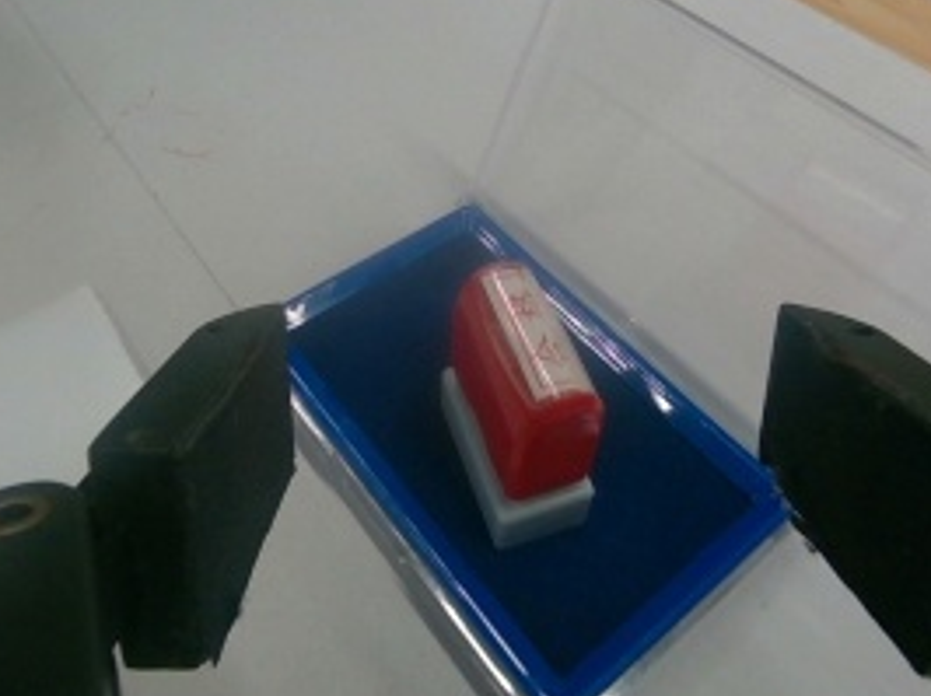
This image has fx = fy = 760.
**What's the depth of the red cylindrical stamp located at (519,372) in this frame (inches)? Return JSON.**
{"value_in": 6.3}

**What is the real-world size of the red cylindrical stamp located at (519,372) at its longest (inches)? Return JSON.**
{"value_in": 2.1}

